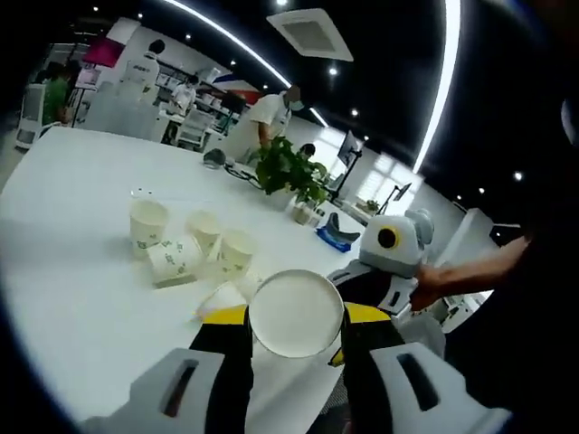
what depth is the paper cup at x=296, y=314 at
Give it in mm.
95 mm

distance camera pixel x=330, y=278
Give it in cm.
21.0 cm

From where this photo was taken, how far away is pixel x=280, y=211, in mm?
894 mm

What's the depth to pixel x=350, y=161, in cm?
240.3 cm

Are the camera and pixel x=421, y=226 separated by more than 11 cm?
yes

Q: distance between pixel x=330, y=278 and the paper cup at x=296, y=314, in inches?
4.9 in

